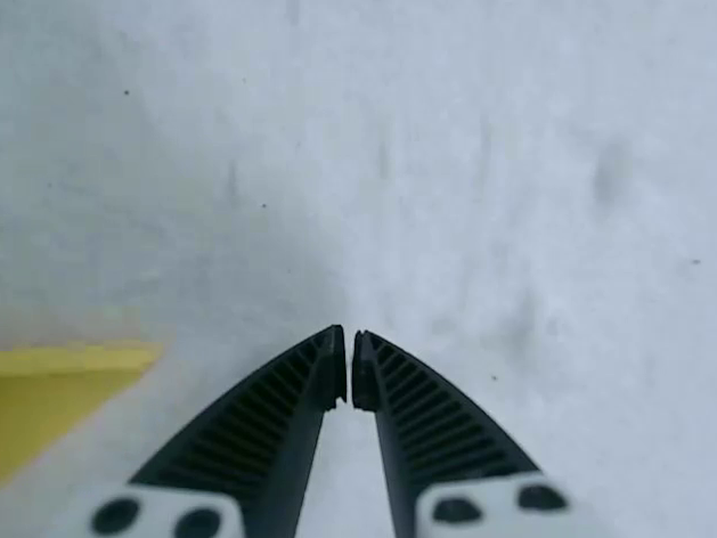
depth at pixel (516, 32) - 12.7 centimeters
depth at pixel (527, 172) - 13.2 centimeters
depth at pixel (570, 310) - 13.8 centimeters
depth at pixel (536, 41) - 12.8 centimeters
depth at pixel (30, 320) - 12.9 centimeters
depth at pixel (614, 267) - 13.7 centimeters
